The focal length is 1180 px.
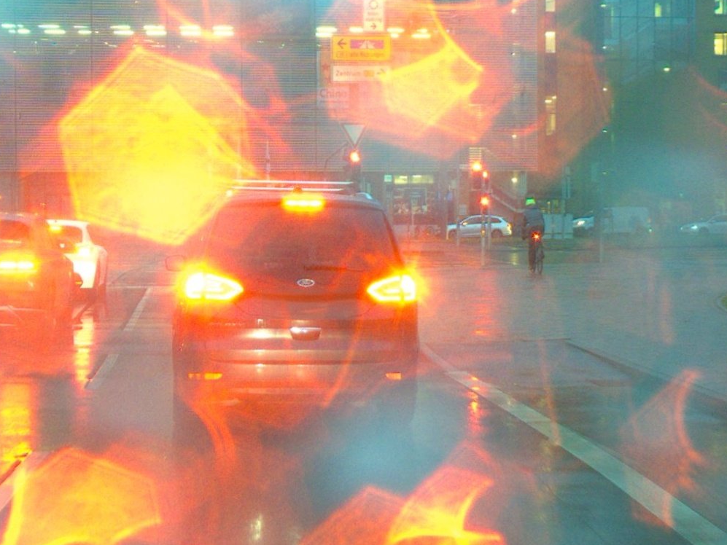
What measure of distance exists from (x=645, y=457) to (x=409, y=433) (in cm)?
160

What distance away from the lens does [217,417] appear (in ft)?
26.3

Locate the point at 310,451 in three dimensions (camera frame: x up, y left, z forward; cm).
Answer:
(-116, 36, 802)

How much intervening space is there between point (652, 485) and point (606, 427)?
2055mm

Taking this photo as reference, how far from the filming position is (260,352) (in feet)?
26.4

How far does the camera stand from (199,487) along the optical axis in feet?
26.0

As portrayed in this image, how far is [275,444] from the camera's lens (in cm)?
807

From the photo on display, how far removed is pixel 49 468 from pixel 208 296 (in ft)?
5.00

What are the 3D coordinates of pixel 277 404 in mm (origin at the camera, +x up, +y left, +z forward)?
(-858, 587, 8042)

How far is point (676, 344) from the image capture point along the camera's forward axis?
1374 centimetres

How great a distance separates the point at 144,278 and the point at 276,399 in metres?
1.22

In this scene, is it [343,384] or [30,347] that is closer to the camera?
[343,384]

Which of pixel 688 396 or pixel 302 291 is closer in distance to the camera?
pixel 302 291

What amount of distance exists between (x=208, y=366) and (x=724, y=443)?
367 centimetres

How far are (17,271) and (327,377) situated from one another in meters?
7.09

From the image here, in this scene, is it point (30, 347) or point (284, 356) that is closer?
point (284, 356)

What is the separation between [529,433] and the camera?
8.62 m

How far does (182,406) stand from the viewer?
802cm

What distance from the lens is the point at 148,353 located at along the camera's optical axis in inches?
311

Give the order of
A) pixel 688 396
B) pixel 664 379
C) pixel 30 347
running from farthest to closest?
pixel 30 347
pixel 664 379
pixel 688 396

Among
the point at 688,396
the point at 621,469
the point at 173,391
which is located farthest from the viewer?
the point at 688,396

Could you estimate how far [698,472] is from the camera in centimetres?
744

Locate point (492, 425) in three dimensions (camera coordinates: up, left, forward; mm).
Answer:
(-1005, -889, 8197)
